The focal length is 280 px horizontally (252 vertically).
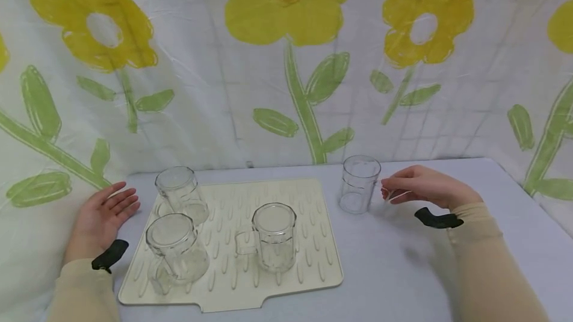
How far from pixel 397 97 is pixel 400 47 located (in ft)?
0.404

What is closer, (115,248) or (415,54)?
(115,248)

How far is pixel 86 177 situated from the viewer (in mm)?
603

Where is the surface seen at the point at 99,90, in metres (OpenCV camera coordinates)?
(-0.366, -0.154, 0.567)

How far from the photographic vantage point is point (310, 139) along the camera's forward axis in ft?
2.361

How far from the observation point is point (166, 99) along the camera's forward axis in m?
0.616

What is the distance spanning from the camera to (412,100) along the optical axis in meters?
0.650

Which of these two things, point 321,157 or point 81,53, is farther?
point 321,157

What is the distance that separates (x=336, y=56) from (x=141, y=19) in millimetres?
359

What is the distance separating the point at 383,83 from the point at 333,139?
18.7 centimetres

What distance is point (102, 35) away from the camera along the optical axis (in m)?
0.505

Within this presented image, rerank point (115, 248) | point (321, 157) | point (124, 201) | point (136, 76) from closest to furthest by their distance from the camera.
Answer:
point (115, 248)
point (136, 76)
point (124, 201)
point (321, 157)

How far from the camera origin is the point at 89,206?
0.544 metres

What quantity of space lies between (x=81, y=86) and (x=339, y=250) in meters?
0.612

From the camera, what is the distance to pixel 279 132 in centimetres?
69.3

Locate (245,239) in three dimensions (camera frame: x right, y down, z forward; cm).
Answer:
(-8.4, 17.8, 58.9)

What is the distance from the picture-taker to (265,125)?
0.671 metres

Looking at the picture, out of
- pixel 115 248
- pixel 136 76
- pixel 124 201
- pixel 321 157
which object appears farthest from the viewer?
pixel 321 157

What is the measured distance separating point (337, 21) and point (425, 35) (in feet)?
0.589

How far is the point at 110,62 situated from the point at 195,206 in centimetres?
35.8

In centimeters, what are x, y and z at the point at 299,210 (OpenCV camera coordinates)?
(3.0, 12.4, 64.7)

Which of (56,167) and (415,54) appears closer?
(56,167)

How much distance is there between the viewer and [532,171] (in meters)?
0.633
